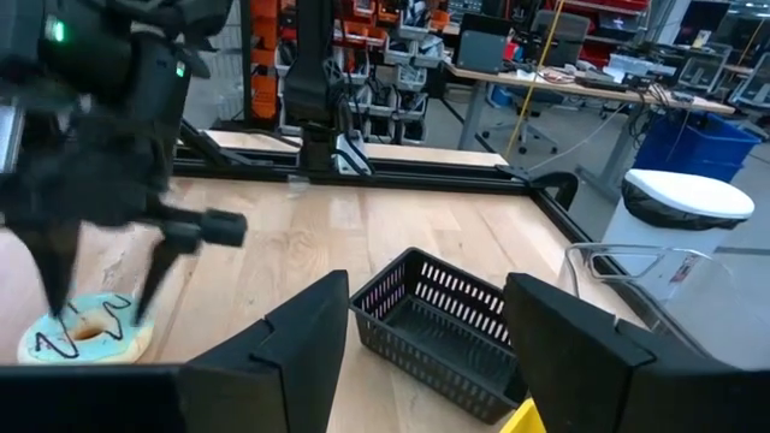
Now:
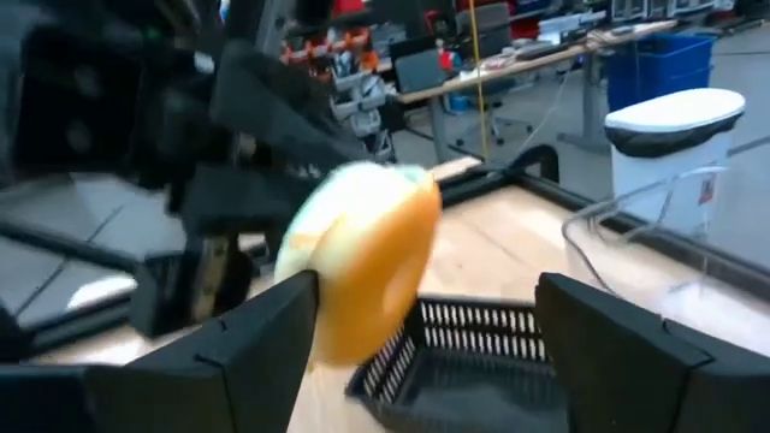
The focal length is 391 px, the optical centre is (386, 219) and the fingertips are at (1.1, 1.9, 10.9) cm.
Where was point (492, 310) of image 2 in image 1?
[475, 287]
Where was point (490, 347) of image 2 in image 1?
[465, 315]
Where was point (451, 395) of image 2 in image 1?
[422, 336]
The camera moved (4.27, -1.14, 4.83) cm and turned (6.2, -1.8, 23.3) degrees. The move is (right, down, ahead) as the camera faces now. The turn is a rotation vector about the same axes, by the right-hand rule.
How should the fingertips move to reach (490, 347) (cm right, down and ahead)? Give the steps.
Same point in image 1: (465, 315)
Lens distortion: small
Corrected for the turn = (465, 315) rotated by (-6.2, 1.8, -23.3) degrees = (521, 317)
Shift in x = 521 - 490 = 31 px
Pixels from centre = 521 - 386 = 135 px
Depth = (focal length * move right - pixels from centre * move ahead) / shift = (391 * 4.27 - 135 * 4.83) / 31 = (1669.57 - 652.05) / 31 = 1017.52 / 31 = 32.8 cm
Right of the camera = (x - centre x) * depth / focal length = (490 - 386) * 32.8 / 391 = 8.7 cm
Down from the camera = (y - centre y) * depth / focal length = (347 - 219) * 32.8 / 391 = 10.7 cm
From the fingertips = (right, down, depth) - fingertips = (8.7, 10.7, 32.8) - (1.1, 1.9, 10.9) = (7.6, 8.8, 21.9) cm
Between the fingers? no
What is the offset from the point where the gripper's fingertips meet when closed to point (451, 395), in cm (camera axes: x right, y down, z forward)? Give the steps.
Same point in image 1: (422, 336)
Lens distortion: small
Corrected for the turn = (422, 336) rotated by (-6.2, 1.8, -23.3) degrees = (490, 356)
Shift in x = 490 - 451 = 39 px
Pixels from centre = 490 - 386 = 104 px
Depth = (focal length * move right - pixels from centre * move ahead) / shift = (391 * 4.27 - 104 * 4.83) / 39 = (1669.57 - 502.32) / 39 = 1167.25 / 39 = 29.9 cm
Right of the camera = (x - centre x) * depth / focal length = (451 - 386) * 29.9 / 391 = 5.0 cm
Down from the camera = (y - centre y) * depth / focal length = (395 - 219) * 29.9 / 391 = 13.5 cm
From the fingertips = (right, down, depth) - fingertips = (5.0, 13.5, 29.9) - (1.1, 1.9, 10.9) = (3.9, 11.6, 19.0) cm
Between the fingers? no
